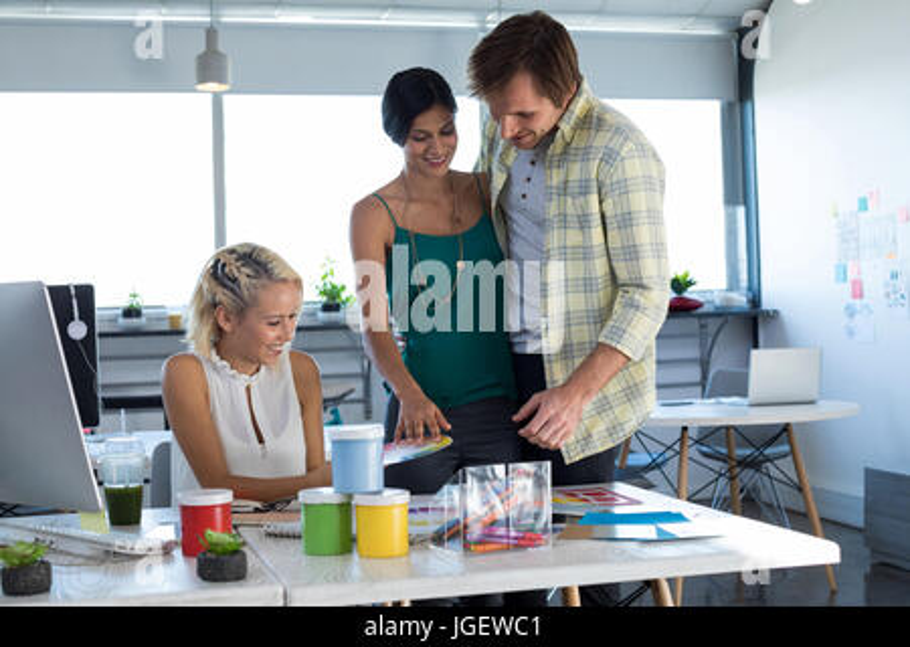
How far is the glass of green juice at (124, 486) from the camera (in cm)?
176.3
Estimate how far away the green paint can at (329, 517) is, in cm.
143.9
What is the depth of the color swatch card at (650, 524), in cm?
156.2
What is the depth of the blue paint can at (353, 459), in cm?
147.0
